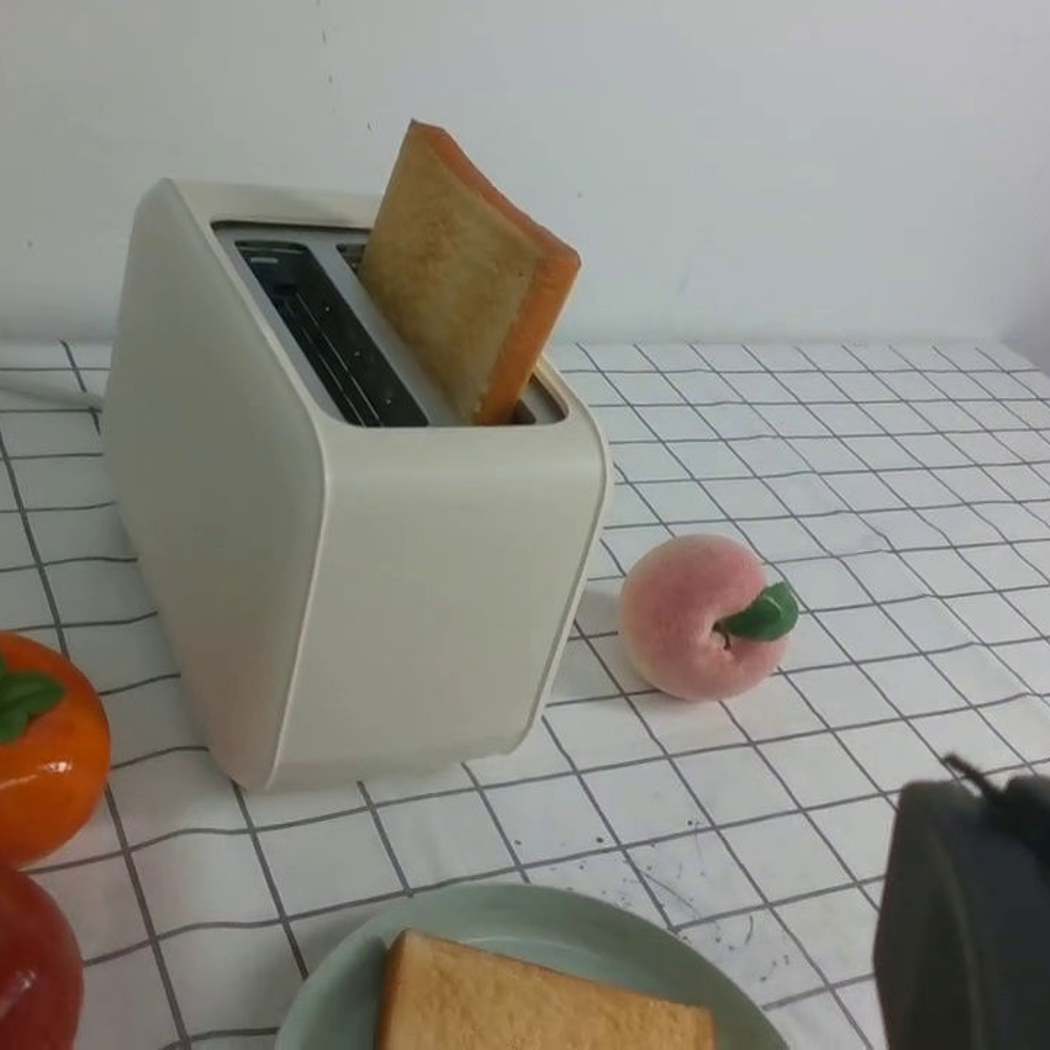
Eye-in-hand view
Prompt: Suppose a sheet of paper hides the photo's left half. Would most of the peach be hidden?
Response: no

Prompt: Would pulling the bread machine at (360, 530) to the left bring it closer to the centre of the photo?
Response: no

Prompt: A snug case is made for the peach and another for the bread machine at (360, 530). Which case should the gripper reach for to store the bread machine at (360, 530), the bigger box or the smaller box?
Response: the bigger box

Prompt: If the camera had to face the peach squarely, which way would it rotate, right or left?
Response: right

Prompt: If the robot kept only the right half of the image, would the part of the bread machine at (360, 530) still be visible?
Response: no

